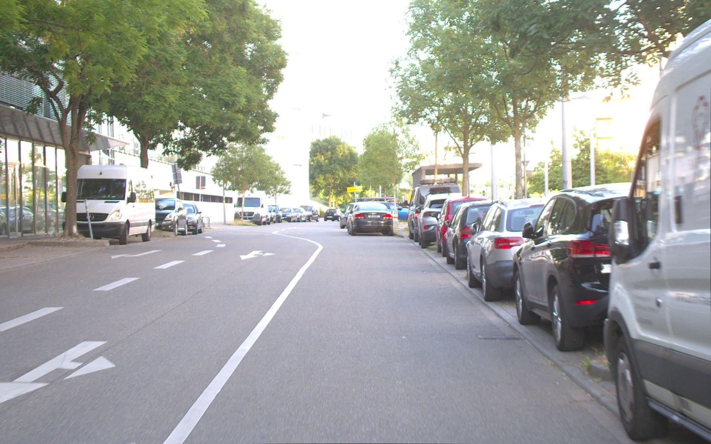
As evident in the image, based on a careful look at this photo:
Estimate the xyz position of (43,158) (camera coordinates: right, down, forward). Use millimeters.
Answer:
(-11651, -2216, 47779)

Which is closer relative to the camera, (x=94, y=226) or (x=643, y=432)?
(x=643, y=432)

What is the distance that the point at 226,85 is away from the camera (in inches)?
1455

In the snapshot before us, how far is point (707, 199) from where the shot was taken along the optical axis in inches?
241

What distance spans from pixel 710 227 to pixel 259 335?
875cm

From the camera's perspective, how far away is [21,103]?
147 ft

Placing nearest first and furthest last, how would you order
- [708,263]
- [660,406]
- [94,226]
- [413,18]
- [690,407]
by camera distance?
[708,263] → [690,407] → [660,406] → [413,18] → [94,226]

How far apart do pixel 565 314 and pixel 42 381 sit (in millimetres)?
5071

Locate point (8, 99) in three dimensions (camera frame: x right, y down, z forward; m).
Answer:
(-11.70, -3.99, 43.04)

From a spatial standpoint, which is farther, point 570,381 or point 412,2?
point 412,2

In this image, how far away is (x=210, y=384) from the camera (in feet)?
34.9

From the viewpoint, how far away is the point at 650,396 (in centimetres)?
766

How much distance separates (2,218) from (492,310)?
92.7 feet

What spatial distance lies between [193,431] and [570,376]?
407 cm

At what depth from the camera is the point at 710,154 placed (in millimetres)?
6040

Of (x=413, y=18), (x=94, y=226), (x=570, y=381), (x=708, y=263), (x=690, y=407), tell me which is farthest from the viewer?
(x=94, y=226)

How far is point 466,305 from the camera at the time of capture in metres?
18.2

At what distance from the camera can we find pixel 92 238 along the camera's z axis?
119 feet

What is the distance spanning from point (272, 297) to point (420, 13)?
18.5 metres

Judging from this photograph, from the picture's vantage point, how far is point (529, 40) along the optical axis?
402 inches

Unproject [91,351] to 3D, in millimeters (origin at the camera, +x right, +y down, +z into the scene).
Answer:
(-2607, 1330, 12658)

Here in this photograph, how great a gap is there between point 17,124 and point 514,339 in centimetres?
3357

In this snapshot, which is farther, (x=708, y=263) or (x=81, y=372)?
(x=81, y=372)
